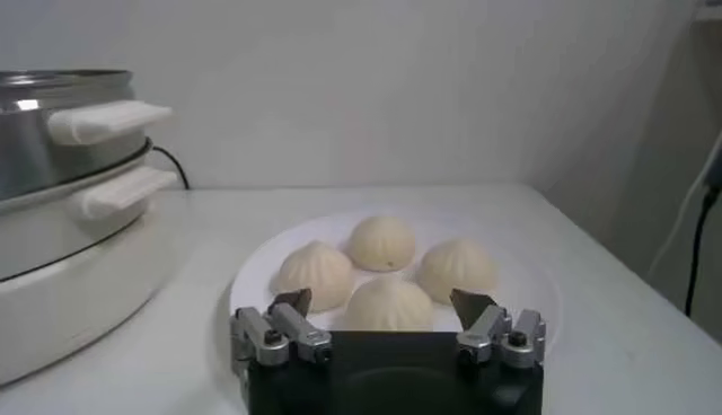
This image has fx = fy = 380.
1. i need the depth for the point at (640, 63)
61.6 cm from the camera.
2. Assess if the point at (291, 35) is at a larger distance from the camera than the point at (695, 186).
No.
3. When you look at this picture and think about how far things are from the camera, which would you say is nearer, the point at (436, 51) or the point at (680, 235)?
That would be the point at (436, 51).
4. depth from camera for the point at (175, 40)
Looks like 60.0 cm.
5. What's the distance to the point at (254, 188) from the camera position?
Around 69.1 cm.
